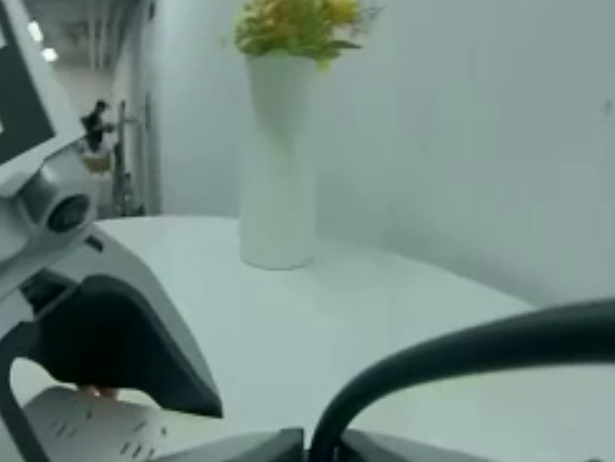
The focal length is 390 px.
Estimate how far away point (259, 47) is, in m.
0.350
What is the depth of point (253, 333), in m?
0.317
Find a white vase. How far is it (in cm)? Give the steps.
Pixel: (276, 179)
Opposite edges: (245, 161), (311, 163)
Size in pixels = sqrt((311 - 245)^2 + (163 - 161)^2) = 66 px
True size ≈ 7.4 cm
Depth = focal length * true size / size in pixels = 390 * 7.4 / 66 = 43.7 cm
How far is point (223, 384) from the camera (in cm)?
25.1
